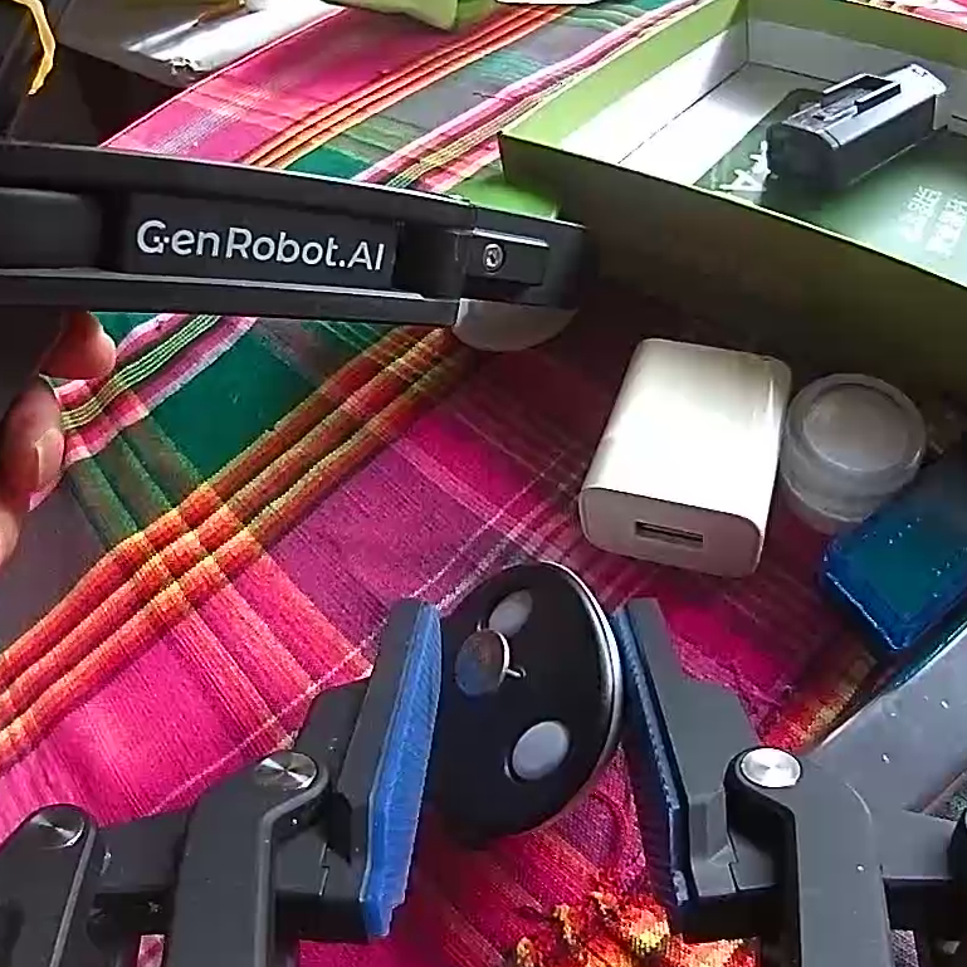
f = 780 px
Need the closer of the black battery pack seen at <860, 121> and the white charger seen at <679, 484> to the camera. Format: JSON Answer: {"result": "white charger"}
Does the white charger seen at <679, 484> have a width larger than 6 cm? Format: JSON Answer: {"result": false}
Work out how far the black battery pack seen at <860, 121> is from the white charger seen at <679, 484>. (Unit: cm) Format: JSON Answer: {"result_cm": 13.7}
